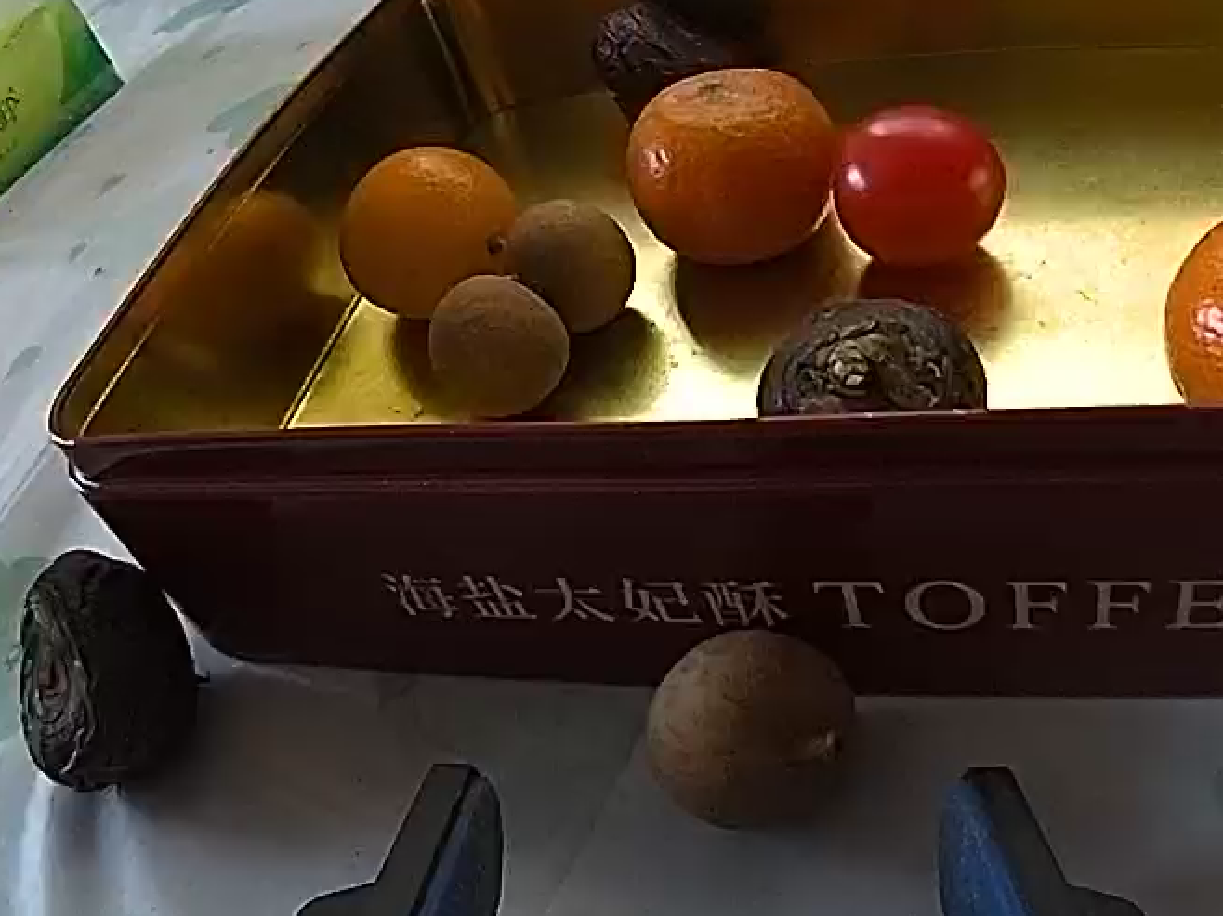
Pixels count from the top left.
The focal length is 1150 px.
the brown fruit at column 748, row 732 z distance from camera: 13 cm
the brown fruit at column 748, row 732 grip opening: 2 cm
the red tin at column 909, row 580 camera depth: 13 cm
